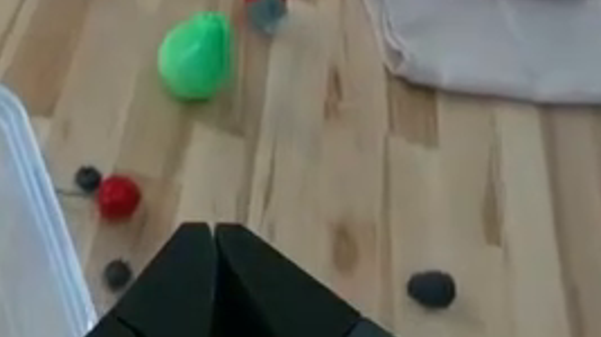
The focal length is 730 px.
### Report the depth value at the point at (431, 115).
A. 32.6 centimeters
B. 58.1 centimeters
B

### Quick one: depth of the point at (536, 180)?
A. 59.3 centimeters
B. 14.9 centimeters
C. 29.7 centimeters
A

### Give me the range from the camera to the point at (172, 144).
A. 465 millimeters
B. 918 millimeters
A

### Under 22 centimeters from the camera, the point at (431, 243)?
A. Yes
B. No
B

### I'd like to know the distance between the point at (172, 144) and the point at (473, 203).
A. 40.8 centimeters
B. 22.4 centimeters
B

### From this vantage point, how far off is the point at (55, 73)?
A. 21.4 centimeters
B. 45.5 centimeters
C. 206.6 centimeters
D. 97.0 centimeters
B

